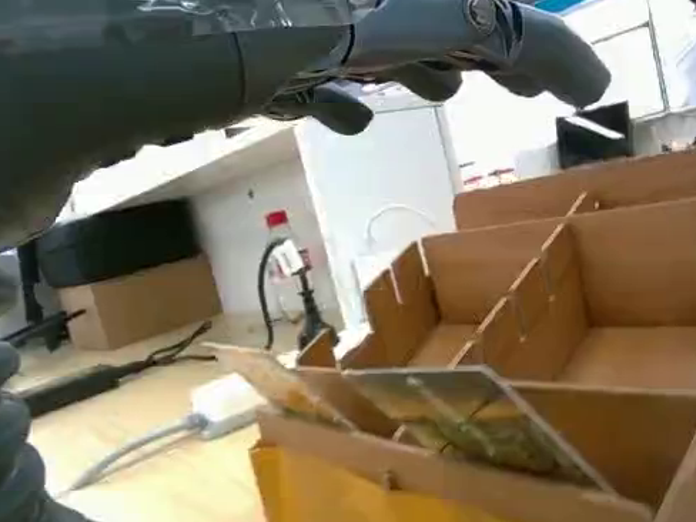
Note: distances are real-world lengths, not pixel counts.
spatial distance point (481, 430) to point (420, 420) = 2.2 cm
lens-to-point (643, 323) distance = 24.7 cm
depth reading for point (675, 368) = 21.9 cm
